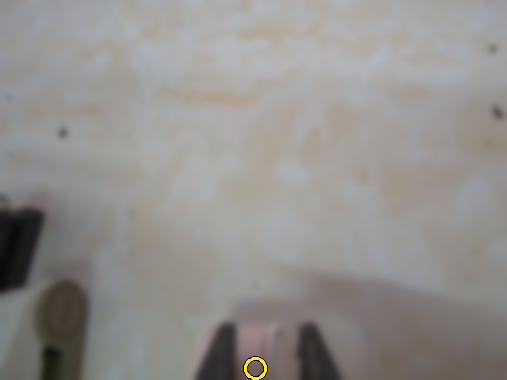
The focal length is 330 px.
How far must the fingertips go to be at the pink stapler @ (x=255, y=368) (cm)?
Around 1 cm to the pink stapler @ (x=255, y=368).
